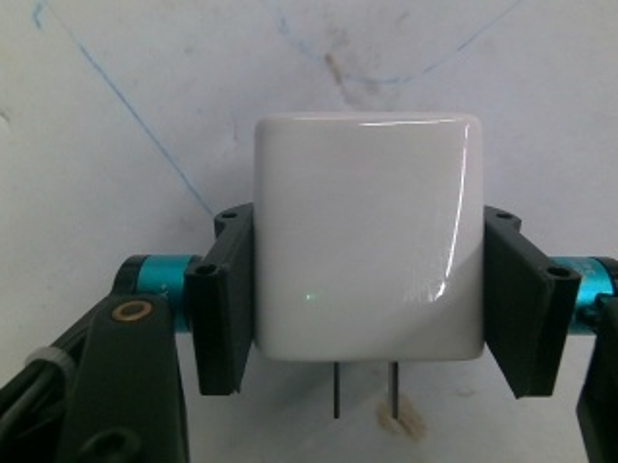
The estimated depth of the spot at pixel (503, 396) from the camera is 11.8 cm.
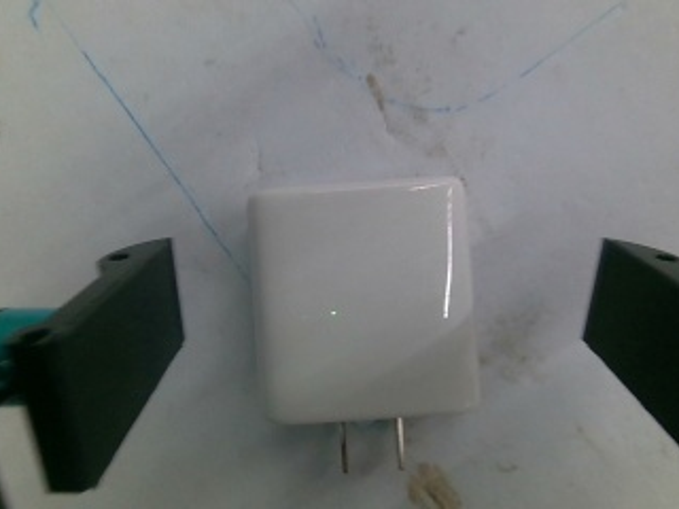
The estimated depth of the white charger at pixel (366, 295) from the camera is 9.3 cm.
